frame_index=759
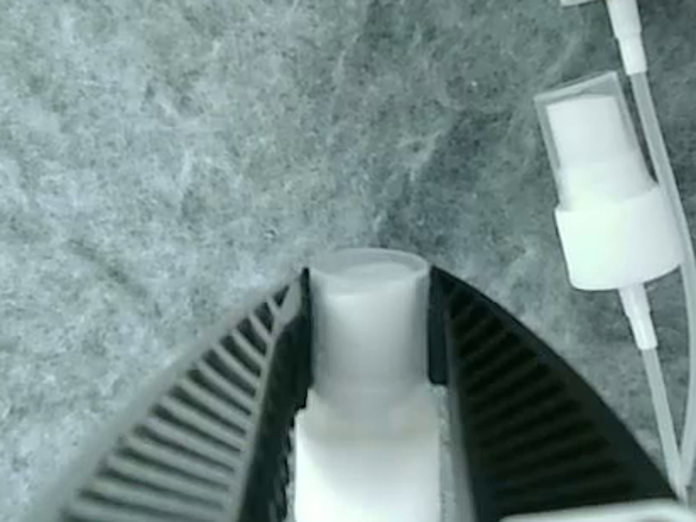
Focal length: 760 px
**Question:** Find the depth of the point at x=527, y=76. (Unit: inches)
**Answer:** Measured from the camera, the point at x=527, y=76 is 5.9 inches away.

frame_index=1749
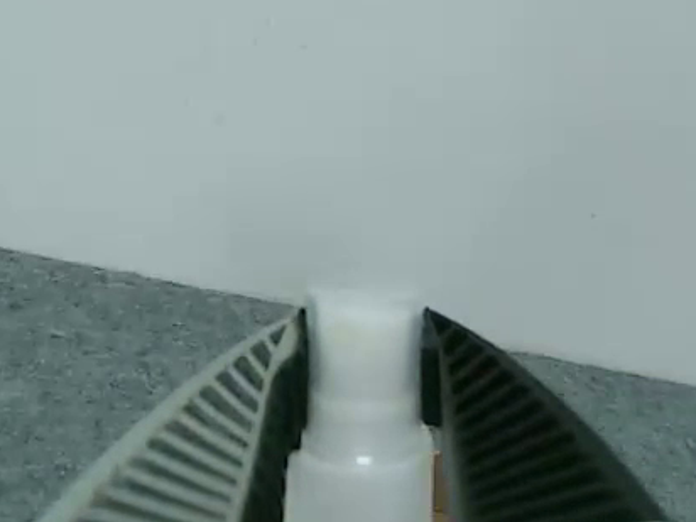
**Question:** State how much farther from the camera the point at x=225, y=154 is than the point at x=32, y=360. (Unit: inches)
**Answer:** The additional distance from the camera to the point at x=225, y=154, beyond the point at x=32, y=360, is 2.6 inches.

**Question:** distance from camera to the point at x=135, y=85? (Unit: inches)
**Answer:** The point at x=135, y=85 is at a depth of 17.2 inches.

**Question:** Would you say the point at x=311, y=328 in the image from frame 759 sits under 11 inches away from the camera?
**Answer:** yes

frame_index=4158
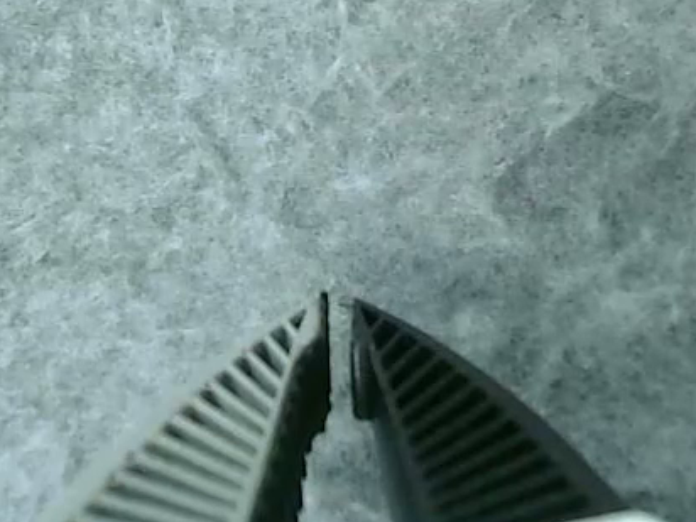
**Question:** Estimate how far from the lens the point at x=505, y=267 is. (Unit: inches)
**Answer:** Looking through the camera, the point at x=505, y=267 is about 6.0 inches away.

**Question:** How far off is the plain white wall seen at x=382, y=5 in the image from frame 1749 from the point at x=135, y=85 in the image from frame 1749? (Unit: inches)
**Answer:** Measured in 3D, the distance from the point at x=135, y=85 in the image from frame 1749 to the plain white wall seen at x=382, y=5 in the image from frame 1749 is 5.7 inches.

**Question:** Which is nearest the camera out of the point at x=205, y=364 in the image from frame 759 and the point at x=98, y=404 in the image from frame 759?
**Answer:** Of the point at x=205, y=364 in the image from frame 759 and the point at x=98, y=404 in the image from frame 759, the camera is closer to the point at x=205, y=364 in the image from frame 759.

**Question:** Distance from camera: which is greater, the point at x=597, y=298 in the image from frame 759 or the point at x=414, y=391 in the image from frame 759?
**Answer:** Between the point at x=414, y=391 in the image from frame 759 and the point at x=597, y=298 in the image from frame 759, the one that lies farther from the camera is the point at x=597, y=298 in the image from frame 759.

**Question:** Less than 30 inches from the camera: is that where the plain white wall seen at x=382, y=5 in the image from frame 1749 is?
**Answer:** yes

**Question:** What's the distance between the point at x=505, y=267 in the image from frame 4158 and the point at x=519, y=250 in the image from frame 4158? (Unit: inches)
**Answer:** Between the point at x=505, y=267 in the image from frame 4158 and the point at x=519, y=250 in the image from frame 4158, the distance is 0.2 inches.

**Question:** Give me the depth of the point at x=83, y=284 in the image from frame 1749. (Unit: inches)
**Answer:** In camera coordinates, the point at x=83, y=284 in the image from frame 1749 has a depth of 17.9 inches.

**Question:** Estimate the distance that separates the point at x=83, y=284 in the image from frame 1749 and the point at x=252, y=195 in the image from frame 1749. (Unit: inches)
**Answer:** The point at x=83, y=284 in the image from frame 1749 and the point at x=252, y=195 in the image from frame 1749 sit about 4.3 inches from each other.

